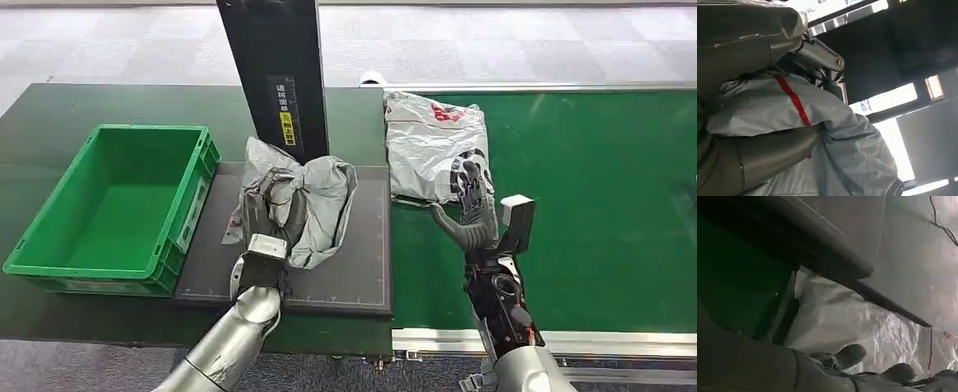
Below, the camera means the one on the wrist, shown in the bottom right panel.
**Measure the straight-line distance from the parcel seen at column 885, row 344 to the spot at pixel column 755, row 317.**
Roughly 160 millimeters.

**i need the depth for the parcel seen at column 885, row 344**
Roughly 417 millimeters.

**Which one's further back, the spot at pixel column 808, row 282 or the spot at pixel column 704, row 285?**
The spot at pixel column 808, row 282.

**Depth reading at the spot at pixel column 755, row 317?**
Roughly 361 millimeters.

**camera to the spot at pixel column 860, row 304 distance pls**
Roughly 410 millimeters.

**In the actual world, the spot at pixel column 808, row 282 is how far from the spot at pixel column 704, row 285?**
Roughly 112 millimeters.

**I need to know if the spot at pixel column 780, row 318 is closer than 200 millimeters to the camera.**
No.

